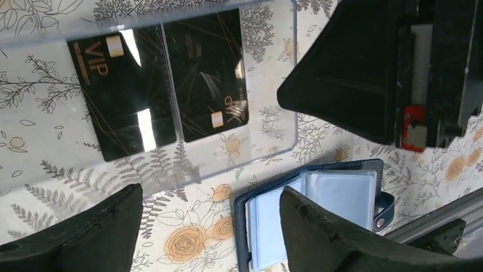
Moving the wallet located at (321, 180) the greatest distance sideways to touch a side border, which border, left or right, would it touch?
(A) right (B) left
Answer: B
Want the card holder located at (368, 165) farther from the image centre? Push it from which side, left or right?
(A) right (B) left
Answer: B
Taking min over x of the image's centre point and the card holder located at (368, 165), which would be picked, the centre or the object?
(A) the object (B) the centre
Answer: B
